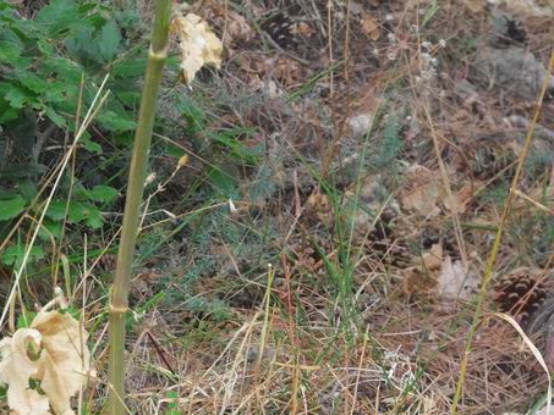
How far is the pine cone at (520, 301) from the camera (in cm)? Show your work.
Edges: (493, 297), (553, 297)
Physical size ≈ 6.3 cm
Size in pixels = 553 − 493 = 60 px
Focal length ≈ 2280 px
Distance from the camera = focal length × physical size / size in pixels = 2280 × 6.3 / 60 = 239.4 cm
